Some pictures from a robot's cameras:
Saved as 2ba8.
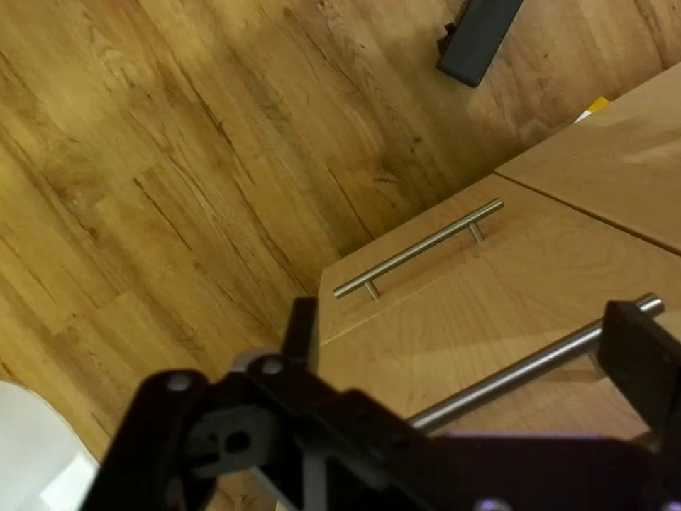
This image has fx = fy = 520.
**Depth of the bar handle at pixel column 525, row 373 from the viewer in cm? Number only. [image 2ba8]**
27.4

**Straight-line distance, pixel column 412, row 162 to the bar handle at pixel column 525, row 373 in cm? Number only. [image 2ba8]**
60.9

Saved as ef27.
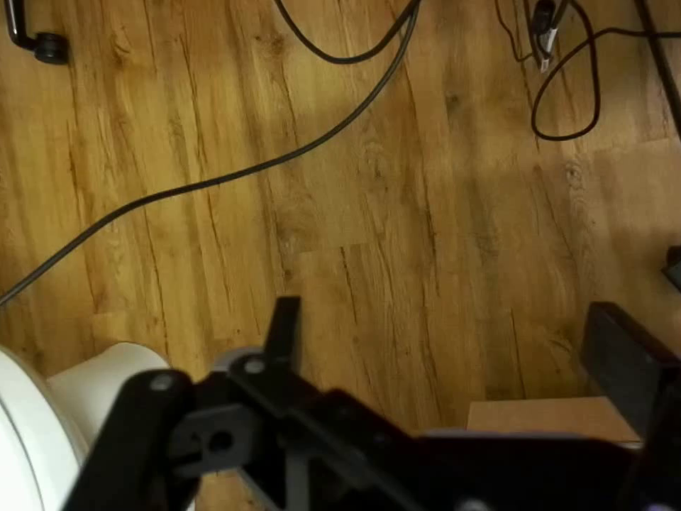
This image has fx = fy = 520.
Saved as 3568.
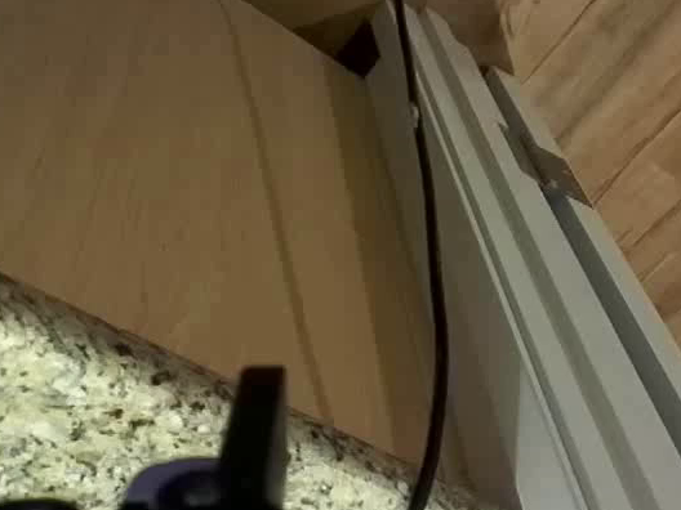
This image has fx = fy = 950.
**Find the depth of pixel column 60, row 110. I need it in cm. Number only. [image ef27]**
114.9

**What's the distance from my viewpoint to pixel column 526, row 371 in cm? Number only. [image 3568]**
62.4

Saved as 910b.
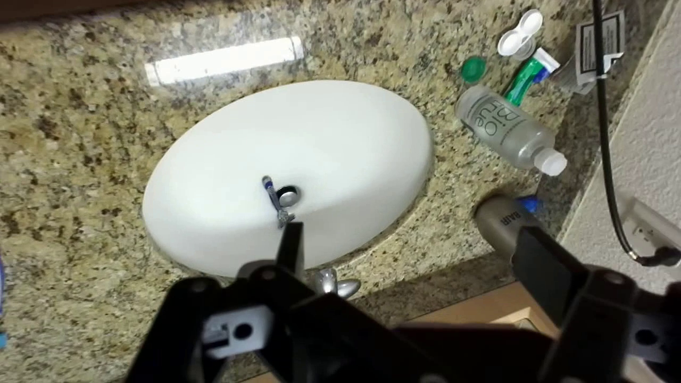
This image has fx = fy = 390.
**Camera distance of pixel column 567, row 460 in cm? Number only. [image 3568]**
57.1

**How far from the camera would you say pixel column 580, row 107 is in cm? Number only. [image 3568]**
133.6

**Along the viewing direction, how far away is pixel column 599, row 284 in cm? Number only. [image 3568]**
83.8

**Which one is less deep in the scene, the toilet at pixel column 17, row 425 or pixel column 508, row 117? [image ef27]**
toilet at pixel column 17, row 425

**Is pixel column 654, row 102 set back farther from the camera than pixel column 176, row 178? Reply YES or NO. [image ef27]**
NO

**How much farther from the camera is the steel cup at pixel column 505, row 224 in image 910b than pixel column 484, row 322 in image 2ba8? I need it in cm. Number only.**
27.5

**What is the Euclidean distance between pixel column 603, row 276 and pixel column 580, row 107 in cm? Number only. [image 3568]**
55.6

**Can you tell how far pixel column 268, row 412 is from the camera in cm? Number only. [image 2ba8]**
11.0

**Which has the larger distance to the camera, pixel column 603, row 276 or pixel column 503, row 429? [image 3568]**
pixel column 603, row 276

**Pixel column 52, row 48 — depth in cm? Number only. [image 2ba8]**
82.5

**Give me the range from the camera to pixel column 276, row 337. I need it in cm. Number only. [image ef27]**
13.1

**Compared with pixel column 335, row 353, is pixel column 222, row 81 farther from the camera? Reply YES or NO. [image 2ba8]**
YES

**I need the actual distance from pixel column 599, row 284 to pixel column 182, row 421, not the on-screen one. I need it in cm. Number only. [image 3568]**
47.7

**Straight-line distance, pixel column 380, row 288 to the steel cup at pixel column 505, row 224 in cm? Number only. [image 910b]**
26.3

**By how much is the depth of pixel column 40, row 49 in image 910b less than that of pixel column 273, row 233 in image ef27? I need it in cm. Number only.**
66.8

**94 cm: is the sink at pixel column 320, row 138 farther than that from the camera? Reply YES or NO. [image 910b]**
NO

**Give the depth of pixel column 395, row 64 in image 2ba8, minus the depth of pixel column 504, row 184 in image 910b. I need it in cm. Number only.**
10.6

